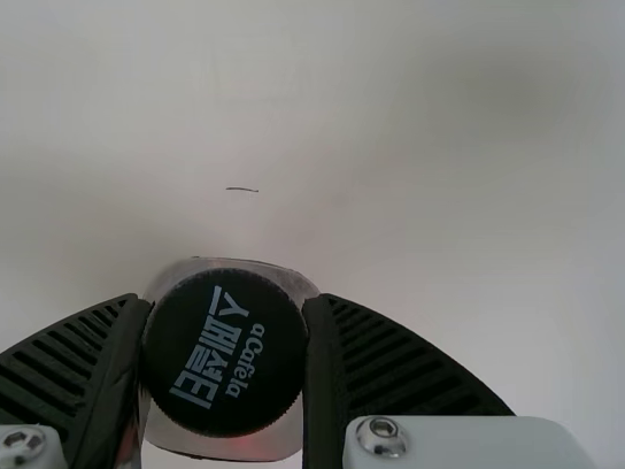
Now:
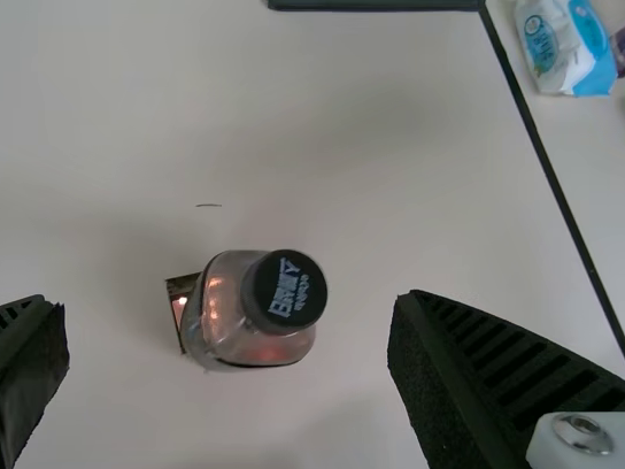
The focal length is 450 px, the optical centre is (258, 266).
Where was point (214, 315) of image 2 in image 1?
moved
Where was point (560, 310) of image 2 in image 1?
out of view
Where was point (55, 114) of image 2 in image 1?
[70, 74]
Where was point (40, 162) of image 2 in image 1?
[45, 128]
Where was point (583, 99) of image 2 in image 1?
out of view
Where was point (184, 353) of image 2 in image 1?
hidden
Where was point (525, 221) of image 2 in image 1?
out of view
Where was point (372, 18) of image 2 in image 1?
out of view
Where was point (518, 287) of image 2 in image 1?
out of view
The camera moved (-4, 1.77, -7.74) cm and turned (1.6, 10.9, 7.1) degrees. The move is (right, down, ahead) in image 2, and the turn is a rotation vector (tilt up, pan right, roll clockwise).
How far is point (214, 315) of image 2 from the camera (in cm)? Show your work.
Match in image 1: it moved, so can't triangulate
Depth ~ 23.2 cm
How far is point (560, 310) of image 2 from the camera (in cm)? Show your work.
Match in image 1: out of view, so can't triangulate
Depth ~ 46.8 cm
